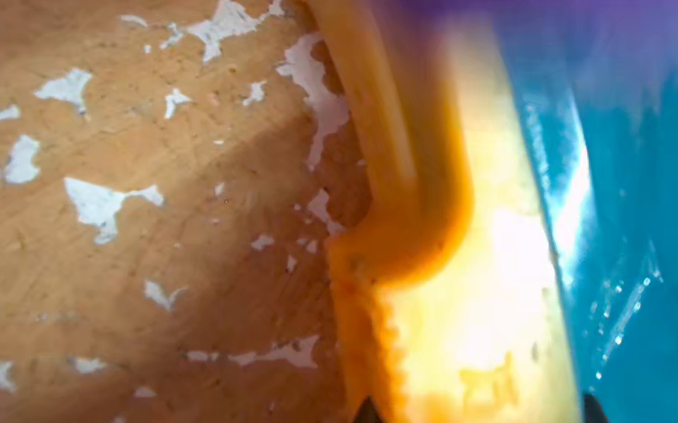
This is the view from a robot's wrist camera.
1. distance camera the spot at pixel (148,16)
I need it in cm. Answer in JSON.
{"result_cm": 12.5}
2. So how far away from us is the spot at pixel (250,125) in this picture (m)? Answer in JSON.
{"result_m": 0.128}
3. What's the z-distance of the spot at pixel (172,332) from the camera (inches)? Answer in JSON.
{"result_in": 4.8}
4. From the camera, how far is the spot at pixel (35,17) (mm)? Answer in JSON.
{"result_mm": 121}
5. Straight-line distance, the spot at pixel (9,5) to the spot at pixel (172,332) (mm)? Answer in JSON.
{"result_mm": 70}
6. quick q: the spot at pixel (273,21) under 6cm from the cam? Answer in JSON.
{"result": false}
